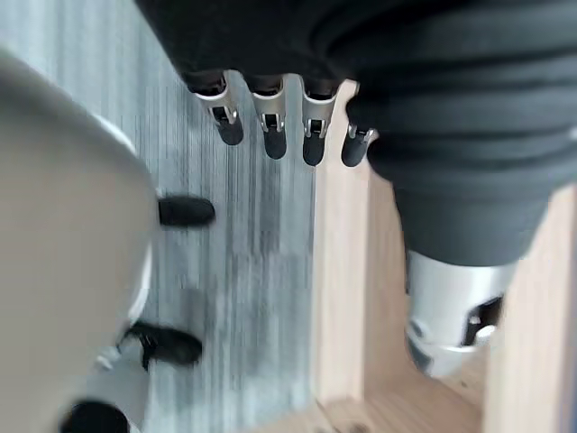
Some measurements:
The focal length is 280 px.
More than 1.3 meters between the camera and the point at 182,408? No
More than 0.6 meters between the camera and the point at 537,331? No
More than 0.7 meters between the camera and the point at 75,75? No
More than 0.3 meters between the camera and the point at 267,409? Yes
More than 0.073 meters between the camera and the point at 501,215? No
